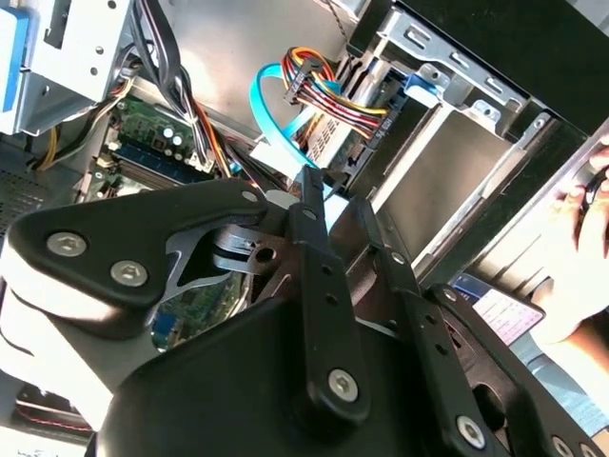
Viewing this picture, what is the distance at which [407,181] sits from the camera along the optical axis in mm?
328

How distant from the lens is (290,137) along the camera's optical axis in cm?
29.1

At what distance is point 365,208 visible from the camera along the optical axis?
14.7 cm

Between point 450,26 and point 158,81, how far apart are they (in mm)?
180

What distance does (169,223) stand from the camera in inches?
3.36

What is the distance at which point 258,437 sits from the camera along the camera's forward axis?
0.057 meters

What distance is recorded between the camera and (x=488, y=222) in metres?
0.209

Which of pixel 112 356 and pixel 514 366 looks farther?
pixel 514 366

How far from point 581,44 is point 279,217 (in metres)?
0.158

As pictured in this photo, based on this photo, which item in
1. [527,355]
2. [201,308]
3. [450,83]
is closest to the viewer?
[450,83]

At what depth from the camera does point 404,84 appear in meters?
0.189

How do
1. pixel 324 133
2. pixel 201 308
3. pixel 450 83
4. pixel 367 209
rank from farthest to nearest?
pixel 201 308
pixel 324 133
pixel 450 83
pixel 367 209

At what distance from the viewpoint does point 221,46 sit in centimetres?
31.5

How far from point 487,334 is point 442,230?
12.0 cm

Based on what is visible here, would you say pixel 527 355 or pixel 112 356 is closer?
pixel 112 356

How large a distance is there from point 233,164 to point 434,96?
173 mm

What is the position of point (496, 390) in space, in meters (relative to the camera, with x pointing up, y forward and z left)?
(-0.041, 0.093, -0.048)

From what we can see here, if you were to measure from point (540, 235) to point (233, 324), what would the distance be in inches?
18.02

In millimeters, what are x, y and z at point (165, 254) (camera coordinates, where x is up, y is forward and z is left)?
(-6, 77, 28)

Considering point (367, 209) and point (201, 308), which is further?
point (201, 308)

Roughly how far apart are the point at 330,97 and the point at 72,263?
0.487 feet

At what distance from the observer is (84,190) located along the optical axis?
0.366 meters

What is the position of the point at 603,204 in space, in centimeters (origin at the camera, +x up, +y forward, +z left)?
(2.1, 36.4, -29.4)
